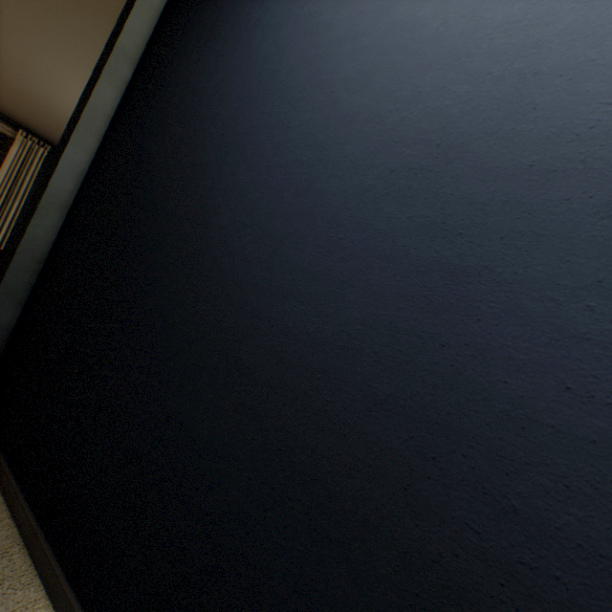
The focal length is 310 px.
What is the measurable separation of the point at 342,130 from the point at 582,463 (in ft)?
2.45

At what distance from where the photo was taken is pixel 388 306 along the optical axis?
1.83 ft

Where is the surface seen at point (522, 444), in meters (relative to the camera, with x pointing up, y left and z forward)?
(-0.19, -0.30, 0.42)

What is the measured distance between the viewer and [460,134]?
22.8 inches

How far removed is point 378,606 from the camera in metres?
0.45

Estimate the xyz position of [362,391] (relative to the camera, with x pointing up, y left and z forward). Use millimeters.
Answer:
(-151, -100, 540)

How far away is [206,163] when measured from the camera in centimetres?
96

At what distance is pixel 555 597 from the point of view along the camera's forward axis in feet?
1.20

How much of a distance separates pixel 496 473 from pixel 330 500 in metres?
0.26

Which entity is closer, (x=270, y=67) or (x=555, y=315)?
(x=555, y=315)

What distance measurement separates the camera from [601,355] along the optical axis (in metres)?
0.40

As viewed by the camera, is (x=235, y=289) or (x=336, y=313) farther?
(x=235, y=289)

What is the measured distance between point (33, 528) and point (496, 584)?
3.92ft

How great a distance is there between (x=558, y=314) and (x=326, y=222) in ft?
1.45

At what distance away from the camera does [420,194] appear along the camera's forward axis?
59 cm

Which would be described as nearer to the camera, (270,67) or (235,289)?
(235,289)

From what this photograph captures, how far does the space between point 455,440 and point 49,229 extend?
1.72 m

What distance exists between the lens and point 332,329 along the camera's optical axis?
1.97 feet

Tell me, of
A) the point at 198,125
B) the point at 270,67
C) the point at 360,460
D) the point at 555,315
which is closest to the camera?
the point at 555,315

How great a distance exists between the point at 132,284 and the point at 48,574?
2.66 feet

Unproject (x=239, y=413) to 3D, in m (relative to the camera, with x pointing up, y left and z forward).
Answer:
(-0.23, 0.14, 0.65)

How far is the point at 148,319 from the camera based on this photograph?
894 mm

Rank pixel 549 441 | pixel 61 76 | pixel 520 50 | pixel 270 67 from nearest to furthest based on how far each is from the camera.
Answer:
pixel 549 441 → pixel 520 50 → pixel 270 67 → pixel 61 76
